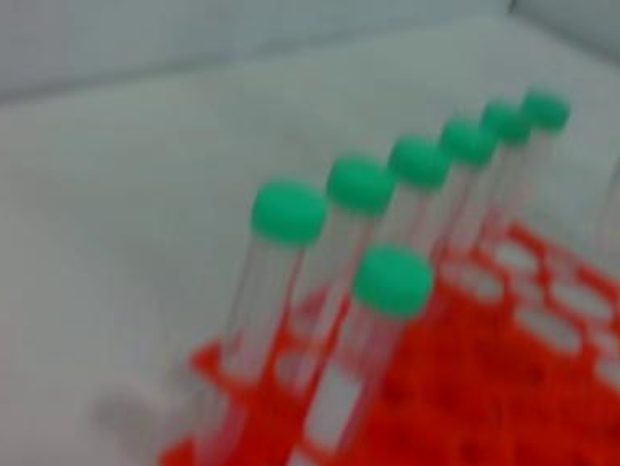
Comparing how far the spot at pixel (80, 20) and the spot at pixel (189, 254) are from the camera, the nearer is the spot at pixel (189, 254).
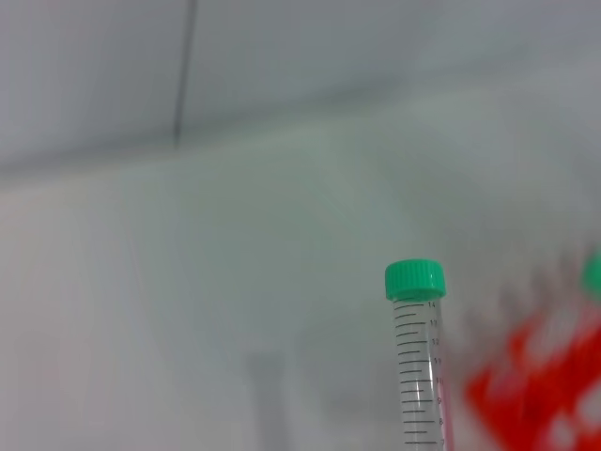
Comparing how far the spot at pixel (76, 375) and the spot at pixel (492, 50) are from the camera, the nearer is the spot at pixel (76, 375).
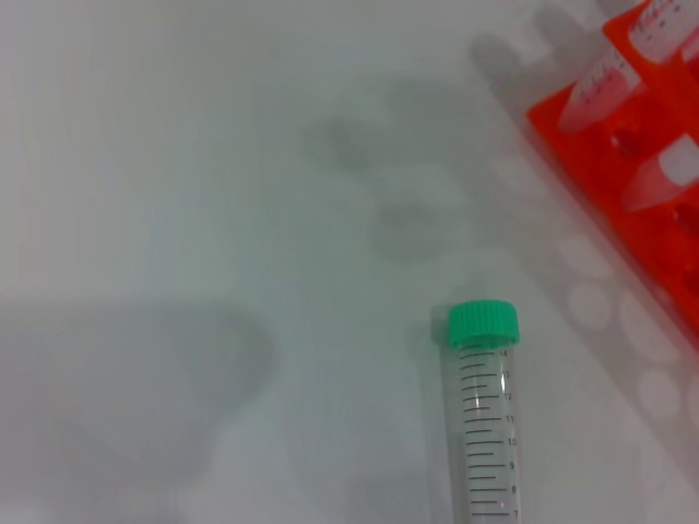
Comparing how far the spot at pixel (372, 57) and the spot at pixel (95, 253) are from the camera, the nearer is the spot at pixel (95, 253).
